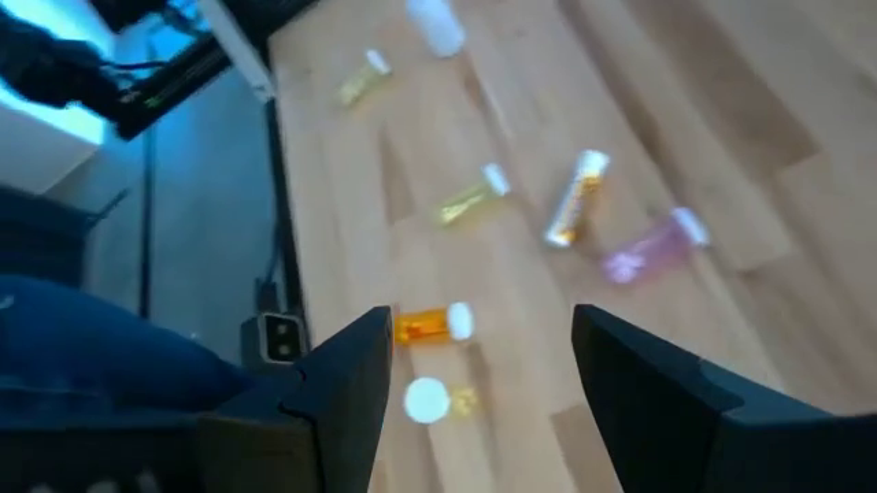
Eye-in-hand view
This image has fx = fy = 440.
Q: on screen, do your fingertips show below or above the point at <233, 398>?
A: Above
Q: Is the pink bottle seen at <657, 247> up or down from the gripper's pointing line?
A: Down
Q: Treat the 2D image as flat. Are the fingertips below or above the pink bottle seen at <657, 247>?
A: Below
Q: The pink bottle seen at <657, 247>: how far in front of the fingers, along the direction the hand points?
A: 18.1 centimeters
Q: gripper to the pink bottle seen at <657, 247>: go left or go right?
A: Right
